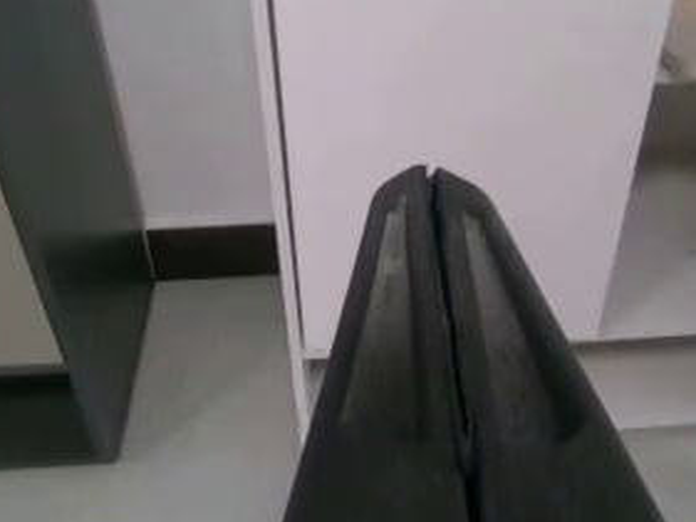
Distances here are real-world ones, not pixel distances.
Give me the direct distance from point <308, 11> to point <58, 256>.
28.3 cm.
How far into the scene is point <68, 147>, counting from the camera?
65.7 cm.
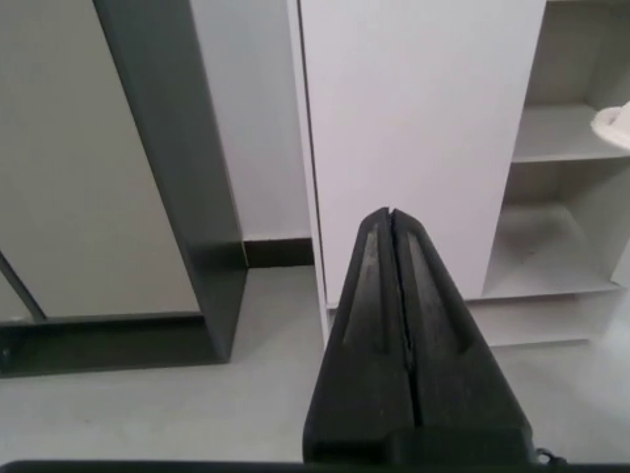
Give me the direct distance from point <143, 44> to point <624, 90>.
65.0 cm.
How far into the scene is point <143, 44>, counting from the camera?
50.2 cm.
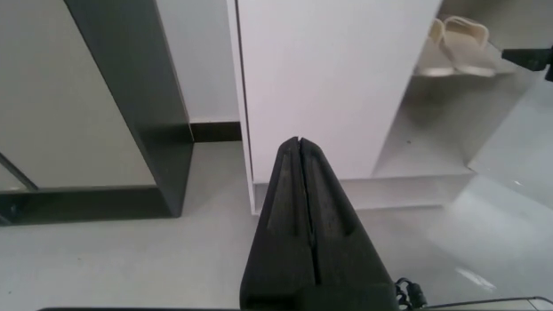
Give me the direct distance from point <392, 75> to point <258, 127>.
21.7 cm.
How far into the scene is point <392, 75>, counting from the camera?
41.7 cm.
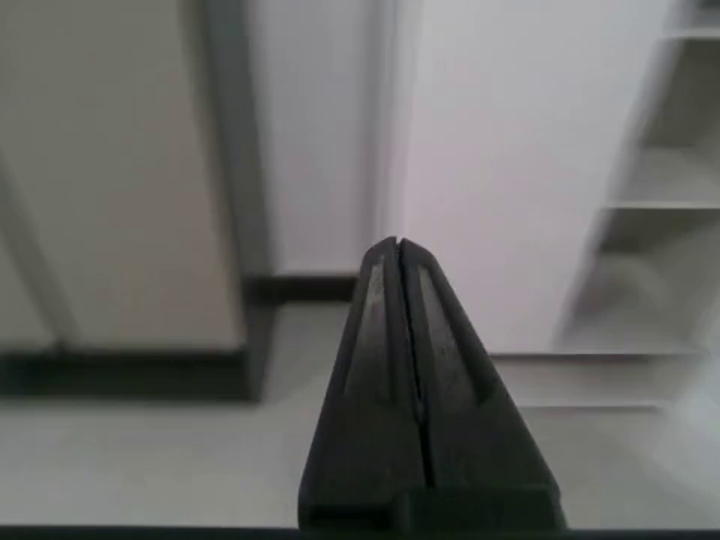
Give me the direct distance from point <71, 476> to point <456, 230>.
60.1 cm.
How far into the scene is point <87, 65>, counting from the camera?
44.3 cm.
